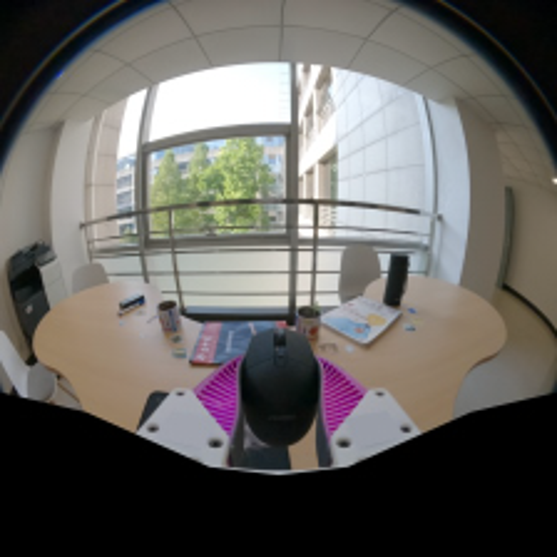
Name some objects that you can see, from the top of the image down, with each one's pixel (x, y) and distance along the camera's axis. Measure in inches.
metal railing: [314, 227], 71.4 in
white chair: [359, 267], 60.0 in
black cylindrical speaker: [399, 267], 29.3 in
mug: [170, 317], 24.2 in
mug: [307, 317], 23.2 in
magazine: [361, 319], 27.5 in
magazine: [220, 341], 23.2 in

